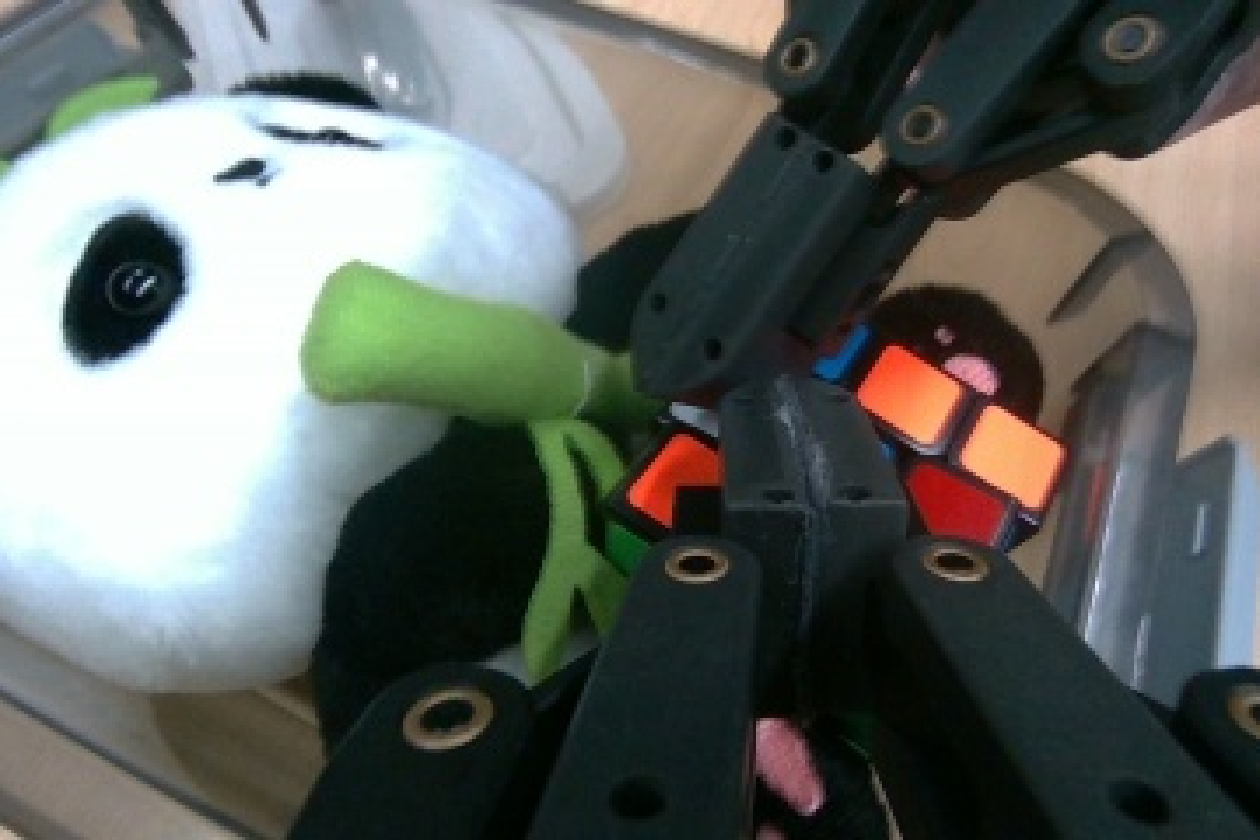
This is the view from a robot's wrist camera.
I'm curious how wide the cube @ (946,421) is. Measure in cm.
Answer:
around 1.5 cm
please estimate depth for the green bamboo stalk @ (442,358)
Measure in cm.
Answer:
around 10.2 cm
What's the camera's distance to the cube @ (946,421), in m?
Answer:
around 0.110 m
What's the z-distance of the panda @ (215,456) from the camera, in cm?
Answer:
around 12.0 cm
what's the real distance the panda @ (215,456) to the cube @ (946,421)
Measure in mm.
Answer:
around 113 mm
